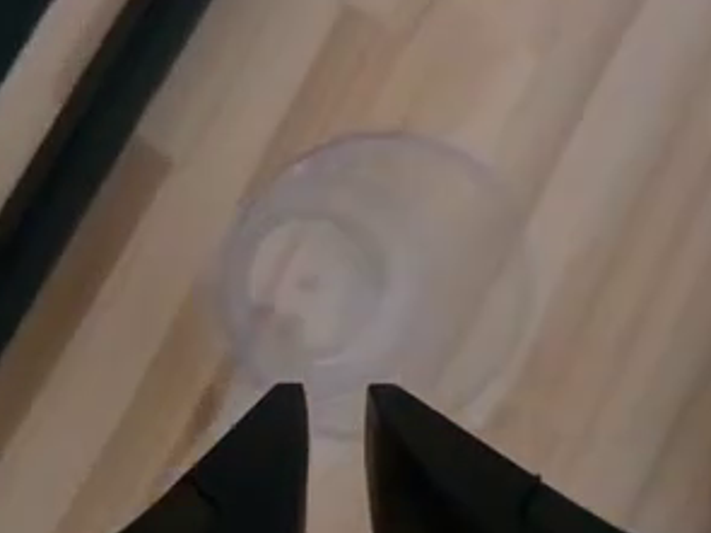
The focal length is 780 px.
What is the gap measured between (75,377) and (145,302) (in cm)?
3.2

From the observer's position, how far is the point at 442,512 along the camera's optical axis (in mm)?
78

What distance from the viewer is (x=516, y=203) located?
0.904 ft

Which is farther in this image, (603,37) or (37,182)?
(603,37)

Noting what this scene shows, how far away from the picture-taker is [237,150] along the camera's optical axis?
9.83 inches

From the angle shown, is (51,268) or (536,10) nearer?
(51,268)

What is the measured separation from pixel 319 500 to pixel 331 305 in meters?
0.065

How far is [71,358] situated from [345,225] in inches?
3.84

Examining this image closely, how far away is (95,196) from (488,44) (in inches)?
5.55

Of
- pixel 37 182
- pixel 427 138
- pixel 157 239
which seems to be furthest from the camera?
pixel 427 138

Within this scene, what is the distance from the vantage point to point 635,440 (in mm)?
287

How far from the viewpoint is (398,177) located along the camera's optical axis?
0.867 ft

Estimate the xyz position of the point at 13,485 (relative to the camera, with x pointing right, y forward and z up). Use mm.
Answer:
(-106, 229, -68)

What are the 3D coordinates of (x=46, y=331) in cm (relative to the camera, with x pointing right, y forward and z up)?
(-9.5, 23.2, -2.0)

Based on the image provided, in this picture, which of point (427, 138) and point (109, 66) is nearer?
point (109, 66)

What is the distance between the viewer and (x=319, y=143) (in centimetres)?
25.7

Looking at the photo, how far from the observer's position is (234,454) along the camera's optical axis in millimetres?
80

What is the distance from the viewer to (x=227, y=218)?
249 mm

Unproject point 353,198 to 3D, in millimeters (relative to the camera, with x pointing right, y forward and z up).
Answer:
(-1, 260, 22)

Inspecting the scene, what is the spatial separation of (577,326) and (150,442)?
15.2 centimetres

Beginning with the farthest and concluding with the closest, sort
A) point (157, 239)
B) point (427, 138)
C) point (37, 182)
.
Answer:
1. point (427, 138)
2. point (157, 239)
3. point (37, 182)

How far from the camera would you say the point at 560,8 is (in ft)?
0.921

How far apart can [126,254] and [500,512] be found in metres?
0.192
